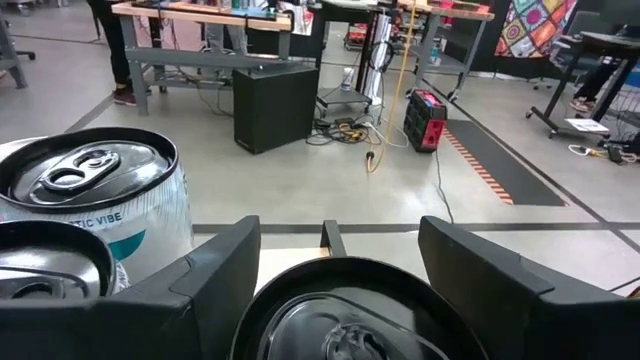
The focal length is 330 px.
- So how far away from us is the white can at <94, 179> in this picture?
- Somewhere near 0.106 m.
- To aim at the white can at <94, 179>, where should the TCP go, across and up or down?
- Move 0.084 m to the left and 0.017 m up to align with the white can at <94, 179>.
